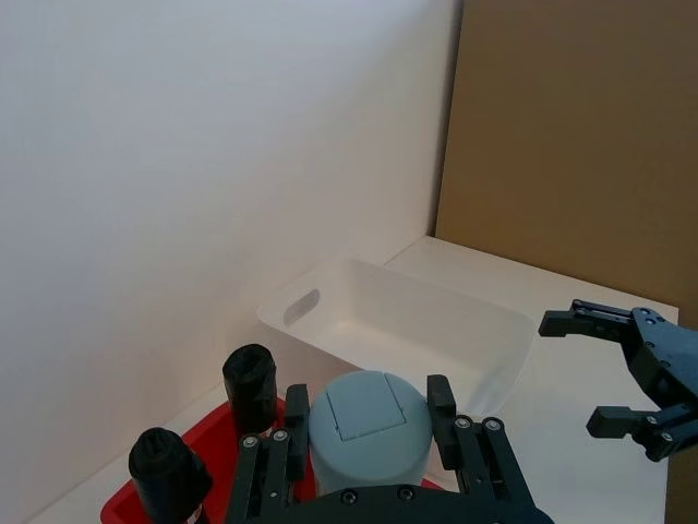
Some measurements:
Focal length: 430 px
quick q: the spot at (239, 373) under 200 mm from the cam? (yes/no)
No
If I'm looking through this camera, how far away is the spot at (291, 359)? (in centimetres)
50 cm
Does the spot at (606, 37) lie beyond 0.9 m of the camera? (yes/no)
No
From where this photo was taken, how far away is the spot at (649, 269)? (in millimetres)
761 mm
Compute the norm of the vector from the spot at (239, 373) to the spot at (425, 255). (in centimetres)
60 cm
